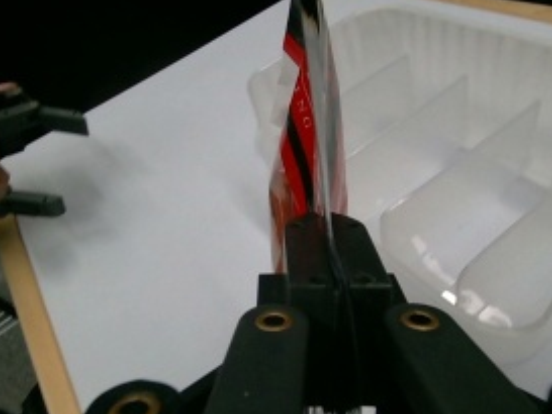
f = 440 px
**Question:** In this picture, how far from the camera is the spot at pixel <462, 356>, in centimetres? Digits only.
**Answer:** 6.0

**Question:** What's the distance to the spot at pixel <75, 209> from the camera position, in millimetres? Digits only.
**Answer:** 416

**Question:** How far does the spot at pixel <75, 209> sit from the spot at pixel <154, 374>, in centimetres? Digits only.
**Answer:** 20.8

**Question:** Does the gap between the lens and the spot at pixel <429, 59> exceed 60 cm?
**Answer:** no

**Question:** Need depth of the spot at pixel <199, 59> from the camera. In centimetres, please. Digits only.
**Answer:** 56.8

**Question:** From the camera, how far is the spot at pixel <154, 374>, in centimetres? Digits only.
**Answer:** 27.5

